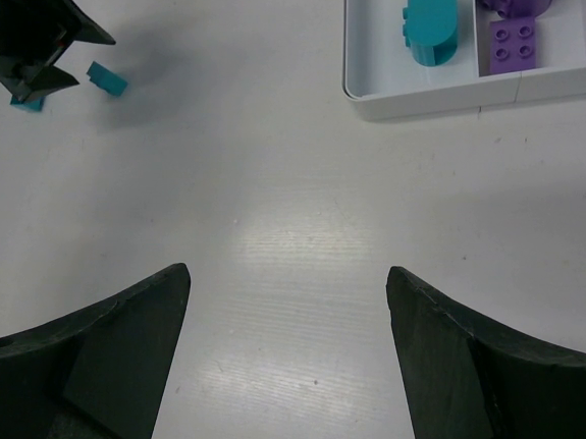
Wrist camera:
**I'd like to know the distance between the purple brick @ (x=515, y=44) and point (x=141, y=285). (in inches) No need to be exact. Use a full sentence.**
A straight line from the purple brick @ (x=515, y=44) to point (x=141, y=285) would be 13 inches long.

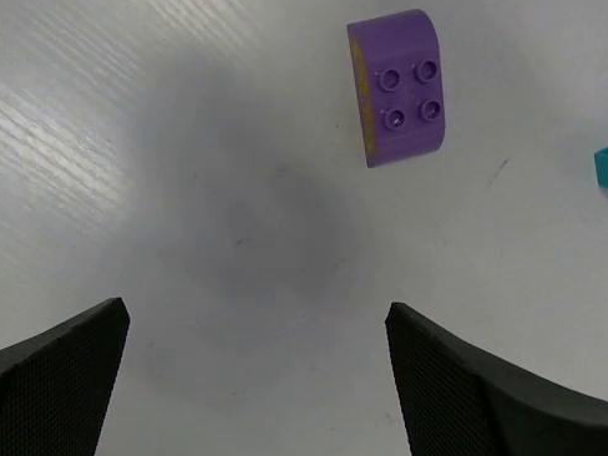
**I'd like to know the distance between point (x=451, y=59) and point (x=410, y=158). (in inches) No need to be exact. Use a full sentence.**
A straight line from point (x=451, y=59) to point (x=410, y=158) would be 2 inches long.

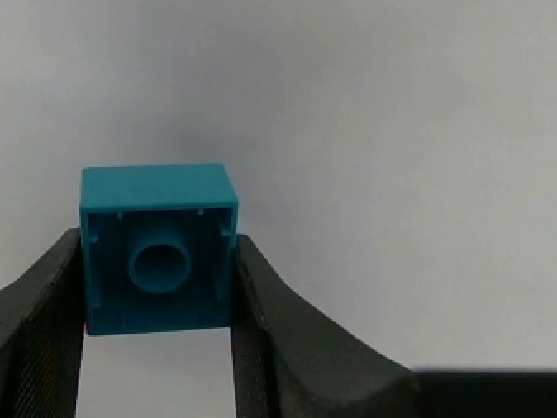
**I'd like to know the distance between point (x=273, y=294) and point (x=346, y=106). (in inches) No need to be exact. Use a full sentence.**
A straight line from point (x=273, y=294) to point (x=346, y=106) would be 5 inches long.

